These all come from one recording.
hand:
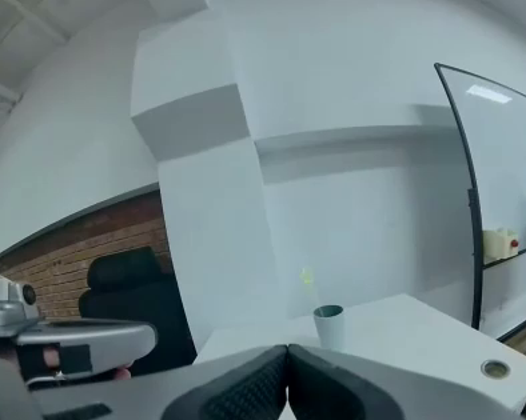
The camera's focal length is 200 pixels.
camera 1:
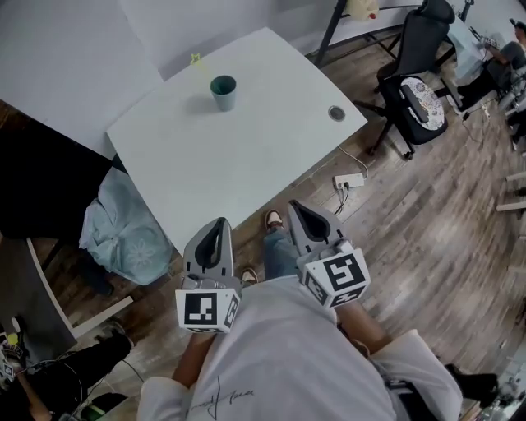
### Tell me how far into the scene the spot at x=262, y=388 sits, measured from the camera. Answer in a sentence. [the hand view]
Judging by eye, the spot at x=262, y=388 is 2.6 inches from the camera.

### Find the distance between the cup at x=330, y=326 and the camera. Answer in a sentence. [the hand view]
In camera coordinates, the cup at x=330, y=326 has a depth of 15.8 inches.

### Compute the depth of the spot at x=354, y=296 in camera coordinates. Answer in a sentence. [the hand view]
Relative to the camera, the spot at x=354, y=296 sits at a depth of 32.7 inches.

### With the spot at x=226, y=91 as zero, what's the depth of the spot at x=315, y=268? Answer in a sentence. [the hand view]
Taking the spot at x=226, y=91 as the reference, the spot at x=315, y=268 is farther away by 8.1 inches.

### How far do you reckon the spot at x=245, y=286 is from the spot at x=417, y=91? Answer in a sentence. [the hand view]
distance from the spot at x=245, y=286 to the spot at x=417, y=91 is roughly 46.4 inches

